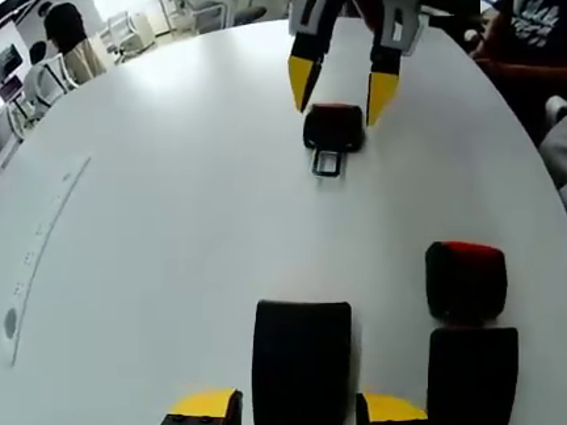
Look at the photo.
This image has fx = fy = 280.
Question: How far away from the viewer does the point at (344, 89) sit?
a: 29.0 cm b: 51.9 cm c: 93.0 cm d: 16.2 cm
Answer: a

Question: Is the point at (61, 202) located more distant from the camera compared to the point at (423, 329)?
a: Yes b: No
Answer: a

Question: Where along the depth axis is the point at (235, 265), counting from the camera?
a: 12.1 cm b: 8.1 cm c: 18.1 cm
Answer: c

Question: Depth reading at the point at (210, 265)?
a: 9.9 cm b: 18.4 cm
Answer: b

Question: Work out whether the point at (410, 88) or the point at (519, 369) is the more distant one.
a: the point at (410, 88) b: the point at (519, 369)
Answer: a

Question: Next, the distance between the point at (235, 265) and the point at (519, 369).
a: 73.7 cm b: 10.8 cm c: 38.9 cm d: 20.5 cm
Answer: d

